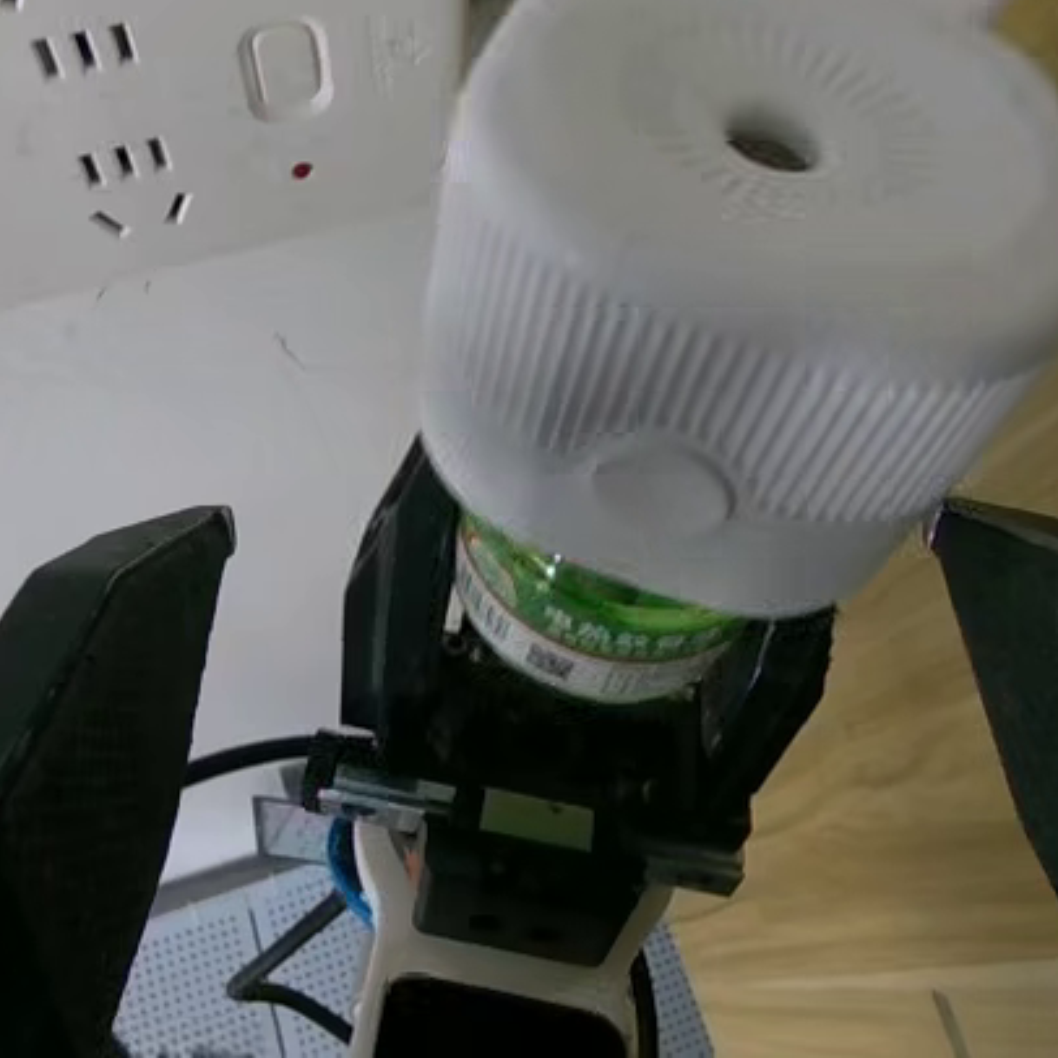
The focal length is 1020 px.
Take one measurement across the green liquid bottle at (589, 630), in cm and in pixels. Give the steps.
Physical size ≈ 3.6 cm
Edges: (457, 580), (703, 674)
Size in pixels = √((703 - 457)² + (674 - 580)²) = 263 px
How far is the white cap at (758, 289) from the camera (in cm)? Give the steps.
Physical size ≈ 4.8 cm
Edges: (444, 188), (1029, 377)
Size in pixels = √((1029 - 444)² + (377 - 188)²) = 615 px
Distance from the camera = focal length × physical size / size in pixels = 1020 × 4.8 / 615 = 8.0 cm
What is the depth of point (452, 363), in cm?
8.6
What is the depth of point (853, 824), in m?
0.41
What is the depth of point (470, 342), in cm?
8.2
